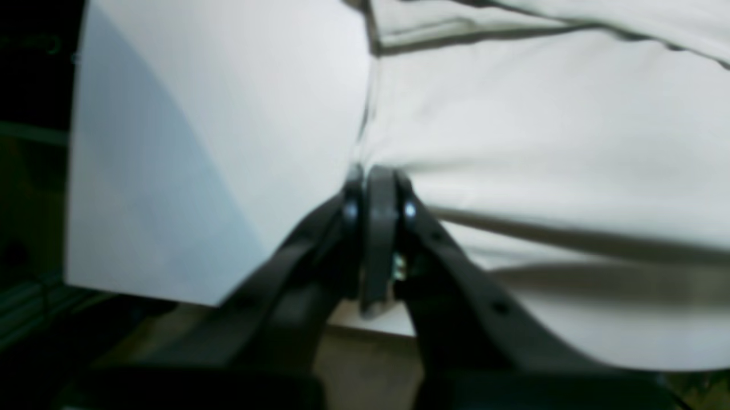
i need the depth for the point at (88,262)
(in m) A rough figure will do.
0.23
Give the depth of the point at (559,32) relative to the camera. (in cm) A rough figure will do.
20
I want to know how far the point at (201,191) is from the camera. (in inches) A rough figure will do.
9
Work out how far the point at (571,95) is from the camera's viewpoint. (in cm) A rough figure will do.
21
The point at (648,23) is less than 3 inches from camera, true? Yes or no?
No.
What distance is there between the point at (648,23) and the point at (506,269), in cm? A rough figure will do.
19
